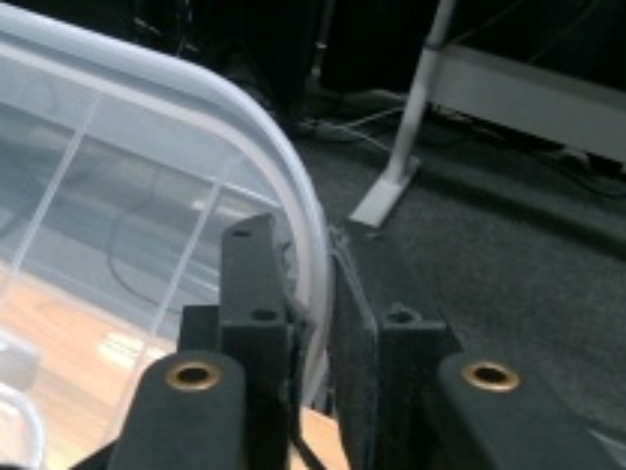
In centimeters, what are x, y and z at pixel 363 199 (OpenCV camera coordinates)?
(11.6, -8.5, 154.7)

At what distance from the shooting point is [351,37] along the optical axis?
5.832 feet

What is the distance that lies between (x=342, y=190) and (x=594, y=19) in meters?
0.696

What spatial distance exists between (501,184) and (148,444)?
5.784 feet

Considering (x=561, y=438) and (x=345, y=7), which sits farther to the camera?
(x=345, y=7)

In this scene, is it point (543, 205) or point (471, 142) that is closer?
point (543, 205)

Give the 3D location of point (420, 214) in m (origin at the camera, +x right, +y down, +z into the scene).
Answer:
(0.253, -0.051, 1.590)

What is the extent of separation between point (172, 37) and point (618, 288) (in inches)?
48.28

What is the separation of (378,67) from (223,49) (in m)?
0.453

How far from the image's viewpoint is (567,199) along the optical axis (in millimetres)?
1743

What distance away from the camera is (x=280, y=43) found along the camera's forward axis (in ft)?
5.488

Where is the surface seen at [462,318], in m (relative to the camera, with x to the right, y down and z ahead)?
(0.297, 0.168, 1.347)

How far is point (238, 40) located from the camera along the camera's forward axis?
71.27 inches

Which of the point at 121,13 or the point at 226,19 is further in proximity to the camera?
the point at 226,19

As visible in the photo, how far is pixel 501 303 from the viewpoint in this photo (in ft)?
4.582

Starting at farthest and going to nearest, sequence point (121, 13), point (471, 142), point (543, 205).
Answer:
1. point (471, 142)
2. point (543, 205)
3. point (121, 13)

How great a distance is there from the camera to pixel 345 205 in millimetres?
1575

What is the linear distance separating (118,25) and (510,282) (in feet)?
3.328

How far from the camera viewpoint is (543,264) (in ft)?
4.993

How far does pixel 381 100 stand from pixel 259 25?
16.68 inches

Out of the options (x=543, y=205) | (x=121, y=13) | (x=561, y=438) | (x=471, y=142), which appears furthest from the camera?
(x=471, y=142)

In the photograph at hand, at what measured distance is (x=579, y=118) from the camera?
4.626 feet

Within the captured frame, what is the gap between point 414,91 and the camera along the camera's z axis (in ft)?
4.821
